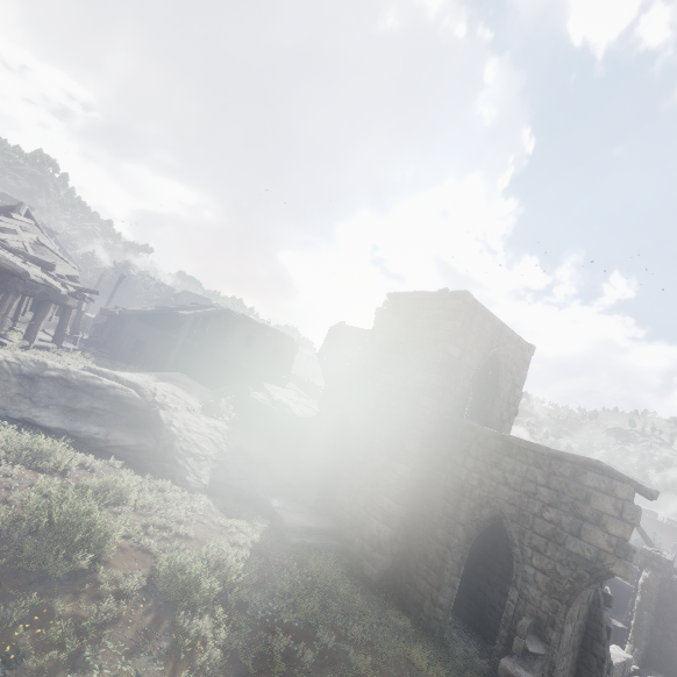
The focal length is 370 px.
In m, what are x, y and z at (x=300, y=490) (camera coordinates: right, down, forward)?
(-1.59, 6.59, 16.30)

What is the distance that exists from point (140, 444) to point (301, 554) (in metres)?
6.68

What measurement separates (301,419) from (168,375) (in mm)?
7360

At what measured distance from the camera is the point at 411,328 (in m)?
15.1

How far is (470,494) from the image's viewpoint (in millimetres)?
11890

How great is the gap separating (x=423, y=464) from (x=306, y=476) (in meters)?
5.69

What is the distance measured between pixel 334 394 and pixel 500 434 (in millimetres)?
7581

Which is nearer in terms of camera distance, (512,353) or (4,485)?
(4,485)

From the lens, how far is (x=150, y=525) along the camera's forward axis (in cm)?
950

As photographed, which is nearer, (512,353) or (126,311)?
(512,353)

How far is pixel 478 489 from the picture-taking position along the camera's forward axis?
38.6 feet

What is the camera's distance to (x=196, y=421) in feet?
50.8

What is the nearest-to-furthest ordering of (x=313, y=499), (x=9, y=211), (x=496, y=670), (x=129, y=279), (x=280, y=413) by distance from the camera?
(x=496, y=670), (x=313, y=499), (x=280, y=413), (x=9, y=211), (x=129, y=279)

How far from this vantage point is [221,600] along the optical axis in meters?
8.14

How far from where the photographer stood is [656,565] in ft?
62.7

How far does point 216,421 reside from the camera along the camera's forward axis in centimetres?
1648

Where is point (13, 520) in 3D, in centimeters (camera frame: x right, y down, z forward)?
(-623, 351, 746)

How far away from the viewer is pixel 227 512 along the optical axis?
488 inches

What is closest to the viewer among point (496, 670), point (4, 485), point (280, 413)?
point (4, 485)

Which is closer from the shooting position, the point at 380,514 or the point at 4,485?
the point at 4,485

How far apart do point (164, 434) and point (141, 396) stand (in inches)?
104

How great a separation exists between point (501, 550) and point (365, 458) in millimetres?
5875

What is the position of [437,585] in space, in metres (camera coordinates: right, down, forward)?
(3.12, 7.70, 11.61)
